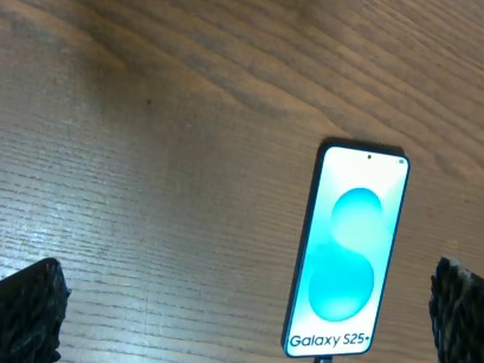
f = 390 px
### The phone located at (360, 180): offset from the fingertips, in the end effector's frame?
74 mm right, 66 mm down and 164 mm forward

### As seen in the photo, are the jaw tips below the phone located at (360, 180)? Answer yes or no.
Yes

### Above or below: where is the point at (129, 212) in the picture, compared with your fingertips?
Above

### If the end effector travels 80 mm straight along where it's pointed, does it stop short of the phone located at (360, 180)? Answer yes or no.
Yes

